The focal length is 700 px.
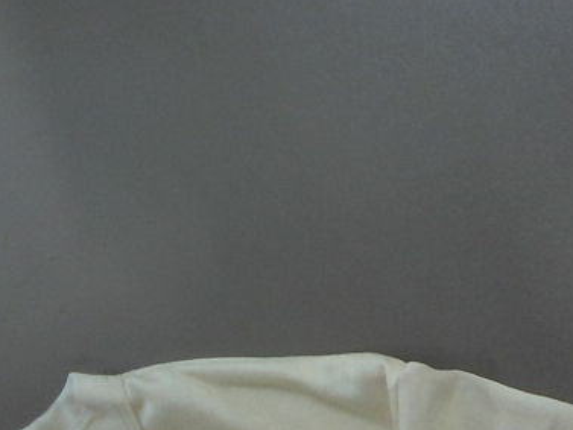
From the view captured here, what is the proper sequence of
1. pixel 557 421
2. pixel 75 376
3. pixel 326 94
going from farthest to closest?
pixel 75 376 > pixel 326 94 > pixel 557 421

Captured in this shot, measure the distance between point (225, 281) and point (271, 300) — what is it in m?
0.02

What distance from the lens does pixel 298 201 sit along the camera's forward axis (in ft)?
0.84

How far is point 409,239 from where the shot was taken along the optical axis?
24.4 centimetres

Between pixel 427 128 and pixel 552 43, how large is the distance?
1.99 inches

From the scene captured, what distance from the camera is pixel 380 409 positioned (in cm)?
23.5

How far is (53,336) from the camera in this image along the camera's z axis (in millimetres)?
292

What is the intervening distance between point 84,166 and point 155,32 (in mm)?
61

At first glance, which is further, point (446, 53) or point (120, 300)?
point (120, 300)

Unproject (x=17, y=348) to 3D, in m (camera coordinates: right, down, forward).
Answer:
(-0.109, 0.054, 0.298)

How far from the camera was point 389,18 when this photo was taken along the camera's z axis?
0.806 ft

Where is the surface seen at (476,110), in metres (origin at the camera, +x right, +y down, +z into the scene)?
(0.065, -0.036, 0.236)

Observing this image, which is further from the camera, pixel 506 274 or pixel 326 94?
pixel 326 94

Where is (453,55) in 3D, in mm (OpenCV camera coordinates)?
(58, -56, 239)

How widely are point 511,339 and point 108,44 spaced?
19.0 cm

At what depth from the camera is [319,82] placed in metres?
0.26

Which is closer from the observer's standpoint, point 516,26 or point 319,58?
point 516,26

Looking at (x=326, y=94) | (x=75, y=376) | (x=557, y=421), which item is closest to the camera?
(x=557, y=421)

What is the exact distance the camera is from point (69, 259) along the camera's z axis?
11.40 inches

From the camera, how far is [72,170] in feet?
0.95

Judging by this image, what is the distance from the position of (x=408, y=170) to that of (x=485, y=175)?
2.7 centimetres

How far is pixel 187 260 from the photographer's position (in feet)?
0.89

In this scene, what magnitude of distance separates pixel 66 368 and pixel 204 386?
0.07 meters
